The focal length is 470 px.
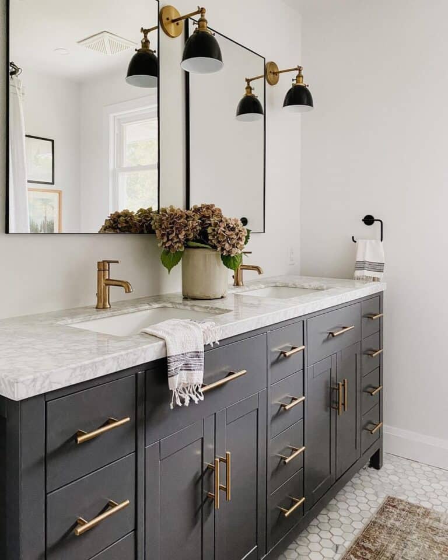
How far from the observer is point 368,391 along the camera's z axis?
7.72 ft

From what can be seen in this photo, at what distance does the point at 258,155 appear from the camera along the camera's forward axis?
252cm

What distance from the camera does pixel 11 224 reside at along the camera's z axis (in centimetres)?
144

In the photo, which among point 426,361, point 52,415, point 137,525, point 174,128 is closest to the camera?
point 52,415

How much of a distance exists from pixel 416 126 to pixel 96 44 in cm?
168

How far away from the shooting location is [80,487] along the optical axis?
3.23ft

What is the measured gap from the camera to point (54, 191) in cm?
155

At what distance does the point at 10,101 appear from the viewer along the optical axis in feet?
4.67

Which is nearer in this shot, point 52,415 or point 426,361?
point 52,415

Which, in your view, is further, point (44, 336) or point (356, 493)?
point (356, 493)

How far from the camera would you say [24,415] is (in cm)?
88

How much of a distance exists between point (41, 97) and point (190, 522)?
1.34m

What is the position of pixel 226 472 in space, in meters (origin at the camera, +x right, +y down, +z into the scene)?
(0.01, 0.56, 1.39)

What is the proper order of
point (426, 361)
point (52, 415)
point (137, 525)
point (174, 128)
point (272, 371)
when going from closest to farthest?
point (52, 415), point (137, 525), point (272, 371), point (174, 128), point (426, 361)

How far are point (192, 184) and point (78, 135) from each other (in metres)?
0.61

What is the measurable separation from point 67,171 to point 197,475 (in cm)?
105

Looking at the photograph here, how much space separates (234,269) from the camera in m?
1.90

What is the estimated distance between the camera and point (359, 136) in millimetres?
2674

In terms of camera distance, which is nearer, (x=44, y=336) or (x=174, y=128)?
(x=44, y=336)

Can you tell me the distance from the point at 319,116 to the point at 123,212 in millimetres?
1559

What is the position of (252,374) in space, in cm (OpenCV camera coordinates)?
(9, 30, 151)

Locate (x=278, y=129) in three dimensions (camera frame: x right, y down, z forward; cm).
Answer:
(31, -86, 270)

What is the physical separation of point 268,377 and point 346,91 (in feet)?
6.14
